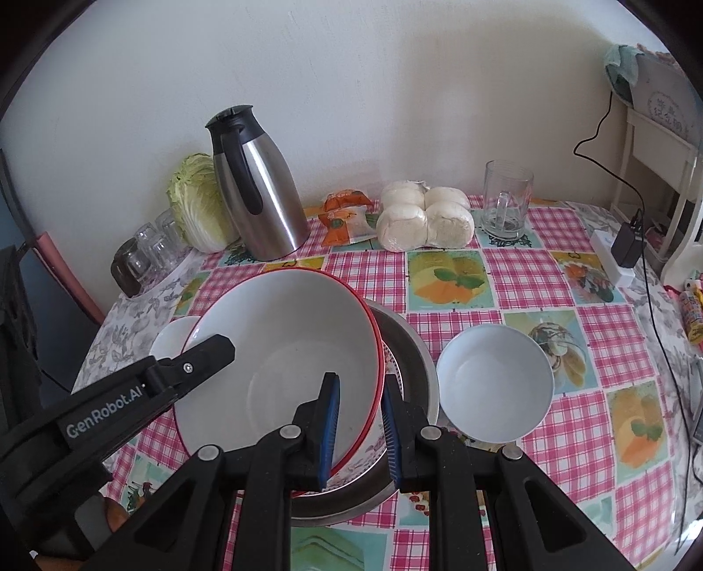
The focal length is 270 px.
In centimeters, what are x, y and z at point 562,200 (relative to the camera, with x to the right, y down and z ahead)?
(50.2, -26.7, 47.5)

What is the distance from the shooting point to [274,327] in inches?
6.45

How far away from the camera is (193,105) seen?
0.38 metres

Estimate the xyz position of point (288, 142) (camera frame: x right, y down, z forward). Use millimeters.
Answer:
(-143, -350, 474)

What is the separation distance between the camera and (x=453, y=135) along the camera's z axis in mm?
433

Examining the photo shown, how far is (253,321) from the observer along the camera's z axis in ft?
0.51

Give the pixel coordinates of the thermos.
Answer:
[257,185]

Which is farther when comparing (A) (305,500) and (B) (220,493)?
(A) (305,500)

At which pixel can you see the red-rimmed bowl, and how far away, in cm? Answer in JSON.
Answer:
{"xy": [281, 360], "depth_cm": 16.8}

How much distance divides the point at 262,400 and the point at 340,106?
515 mm

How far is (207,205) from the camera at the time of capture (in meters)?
0.42

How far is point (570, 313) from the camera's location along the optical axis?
280 millimetres

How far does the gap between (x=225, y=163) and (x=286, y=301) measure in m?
0.33

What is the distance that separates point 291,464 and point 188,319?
32.8 cm

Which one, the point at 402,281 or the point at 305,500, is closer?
the point at 305,500

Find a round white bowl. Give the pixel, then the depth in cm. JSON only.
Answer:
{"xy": [494, 382], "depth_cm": 23.1}

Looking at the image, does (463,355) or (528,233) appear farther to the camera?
(528,233)

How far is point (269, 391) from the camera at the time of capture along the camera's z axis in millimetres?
160

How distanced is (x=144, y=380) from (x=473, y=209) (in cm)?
53.8

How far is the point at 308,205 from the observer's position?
1.959 ft
